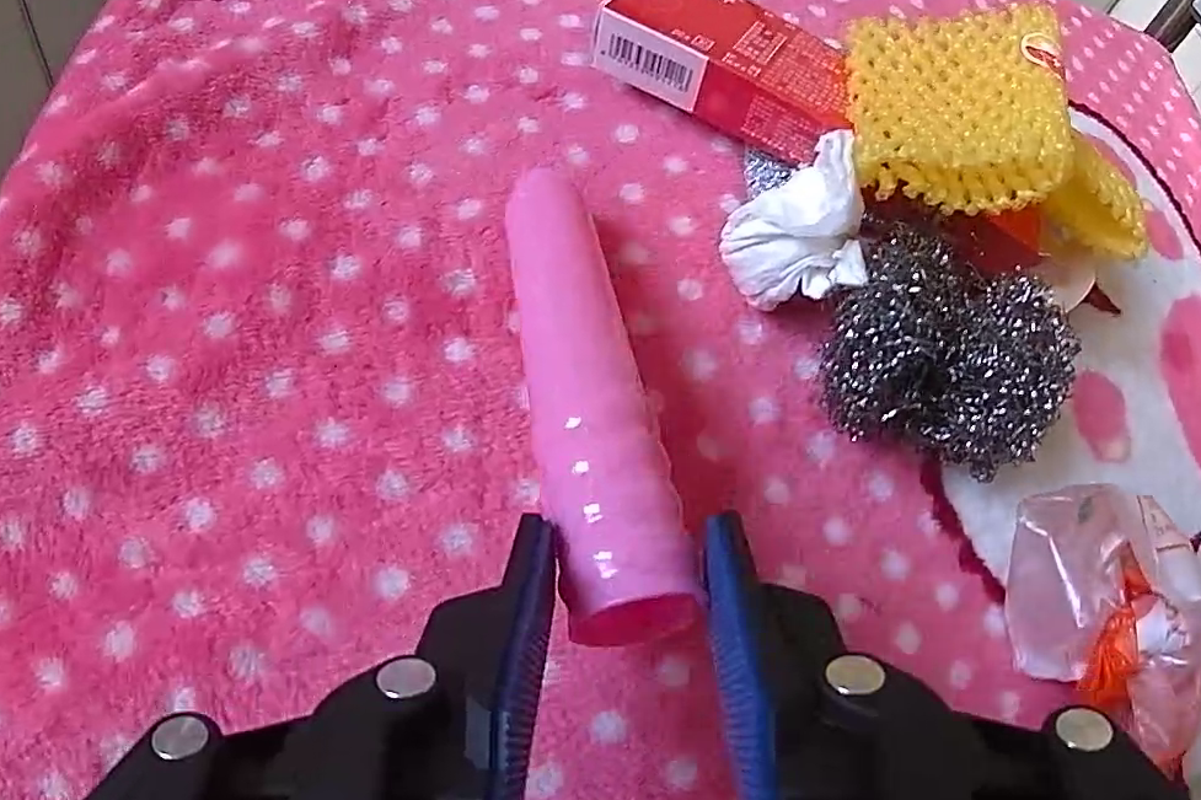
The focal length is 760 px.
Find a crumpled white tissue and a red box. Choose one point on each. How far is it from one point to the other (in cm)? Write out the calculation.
Crumpled white tissue: pixel (793, 239), depth ≈ 17.2 cm
Red box: pixel (719, 66), depth ≈ 19.0 cm
Difference across the image ≈ 5.1 cm
Depth difference = 19.0 − 17.2 = 1.8 cm
Straight-line distance = √(difference across the image² + depth difference²) = √(5.1² + 1.8²) = 5.4 cm
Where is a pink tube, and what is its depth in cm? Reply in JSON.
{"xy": [596, 417], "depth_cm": 13.1}
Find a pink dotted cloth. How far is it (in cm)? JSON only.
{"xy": [209, 374], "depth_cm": 14.7}
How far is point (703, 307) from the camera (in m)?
0.189
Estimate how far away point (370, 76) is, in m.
0.200
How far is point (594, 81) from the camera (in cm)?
22.0
